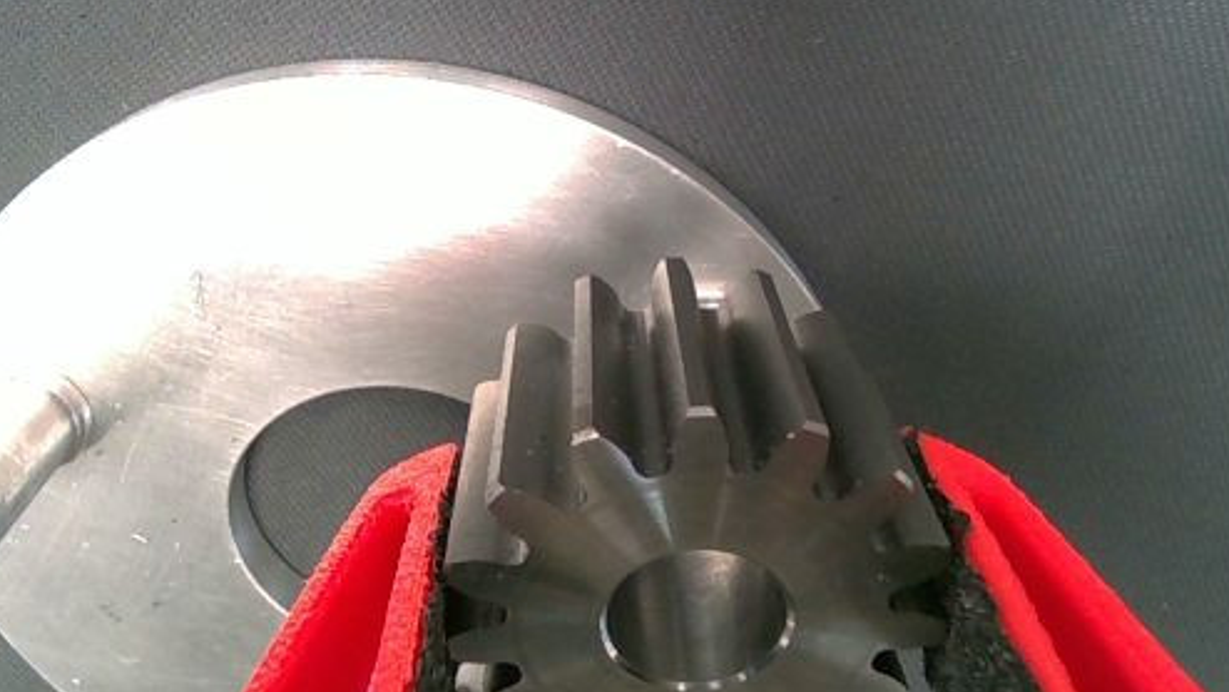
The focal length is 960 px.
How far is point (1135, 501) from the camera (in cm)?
14.5
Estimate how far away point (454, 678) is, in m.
0.082
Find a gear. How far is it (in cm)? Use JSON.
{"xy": [695, 521], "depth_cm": 7.5}
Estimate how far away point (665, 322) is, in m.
0.085
